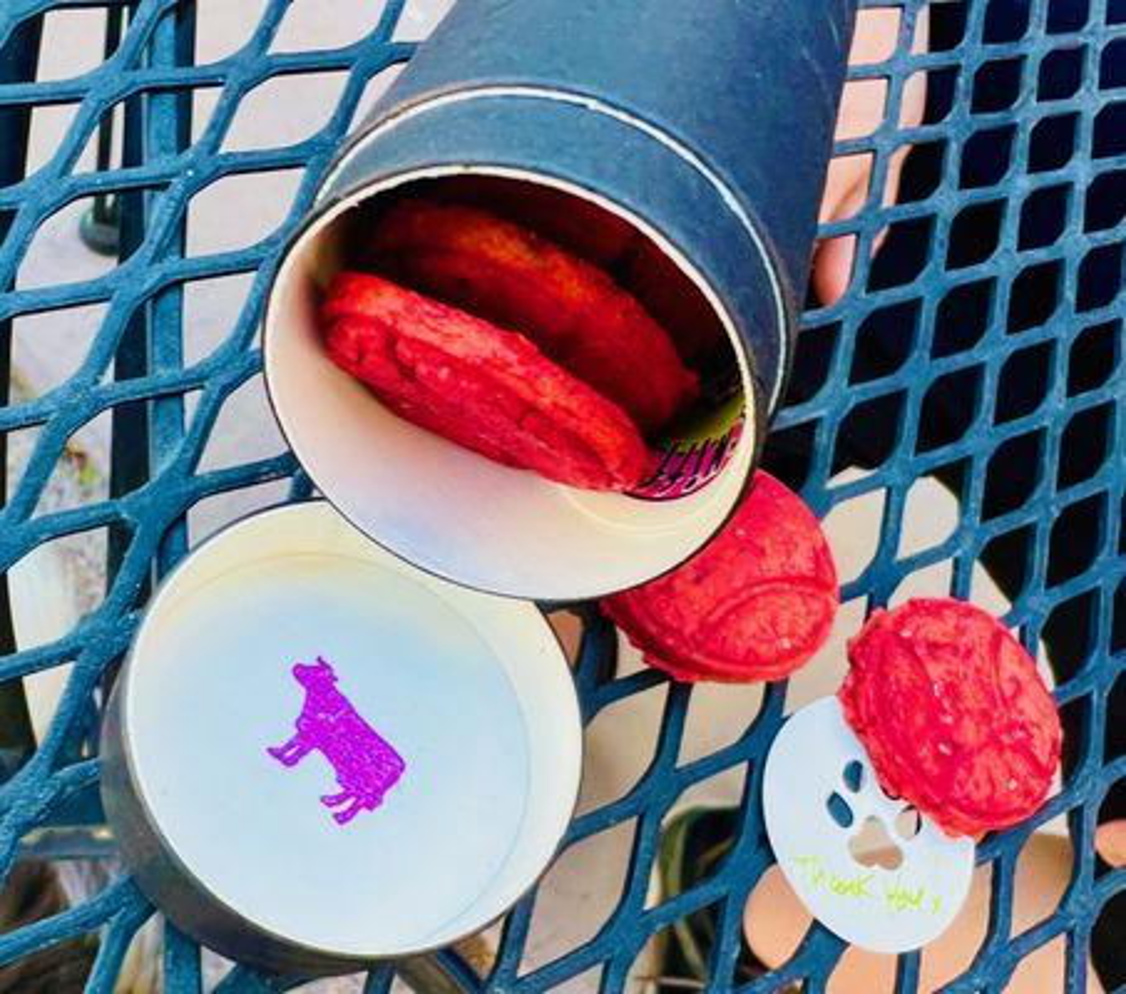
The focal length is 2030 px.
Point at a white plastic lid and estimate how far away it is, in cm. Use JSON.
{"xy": [349, 731], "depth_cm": 34.6}
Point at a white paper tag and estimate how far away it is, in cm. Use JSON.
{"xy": [858, 841], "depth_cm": 40.1}
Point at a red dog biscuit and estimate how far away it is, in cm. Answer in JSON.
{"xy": [478, 386], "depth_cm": 31.1}
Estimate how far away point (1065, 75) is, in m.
0.503
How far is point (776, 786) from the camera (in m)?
0.387
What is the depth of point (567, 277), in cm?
32.2
